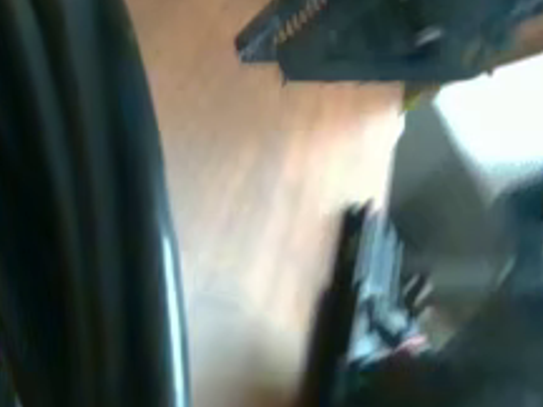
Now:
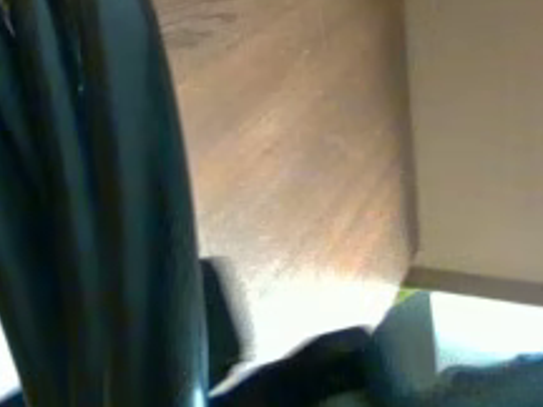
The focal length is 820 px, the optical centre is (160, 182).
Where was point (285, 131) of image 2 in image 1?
out of view
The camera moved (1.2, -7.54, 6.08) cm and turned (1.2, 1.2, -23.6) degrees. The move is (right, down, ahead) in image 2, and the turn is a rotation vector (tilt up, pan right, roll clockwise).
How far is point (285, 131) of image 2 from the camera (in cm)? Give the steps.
Match in image 1: out of view, so can't triangulate
Depth by eye ≈ 60.3 cm
